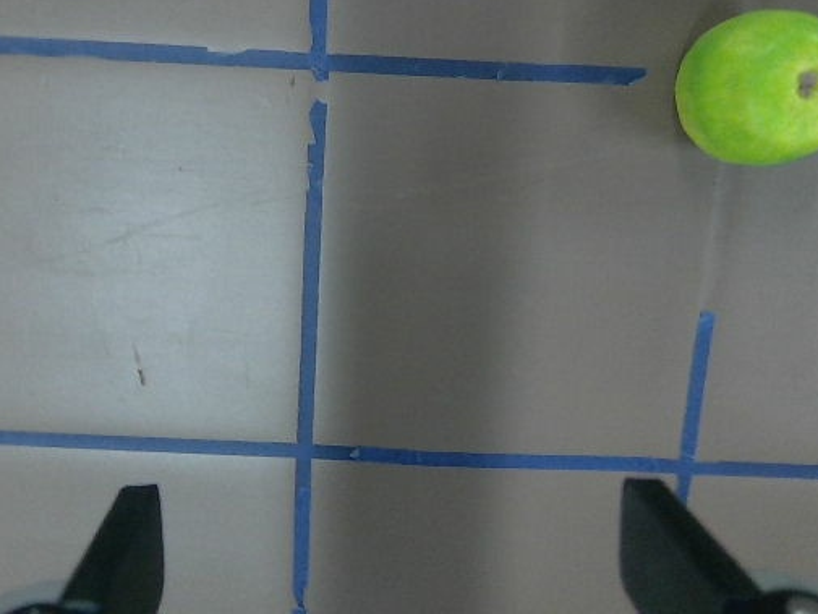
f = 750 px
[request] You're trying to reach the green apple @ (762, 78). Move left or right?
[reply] right
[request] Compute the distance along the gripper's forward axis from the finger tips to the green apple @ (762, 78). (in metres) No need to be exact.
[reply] 0.22
